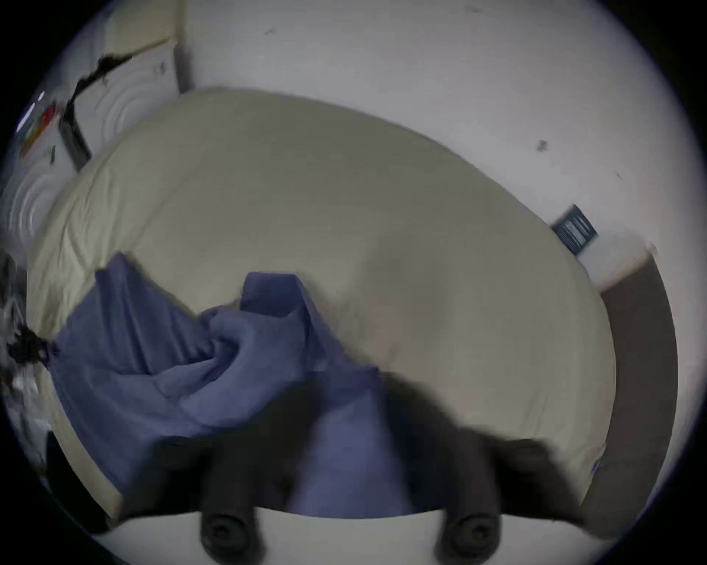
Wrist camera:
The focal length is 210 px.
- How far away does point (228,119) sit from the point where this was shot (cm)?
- About 35.7cm from the camera.
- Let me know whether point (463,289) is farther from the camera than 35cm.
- No.
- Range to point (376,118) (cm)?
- Around 48.6cm.
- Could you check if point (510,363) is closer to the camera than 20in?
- Yes.
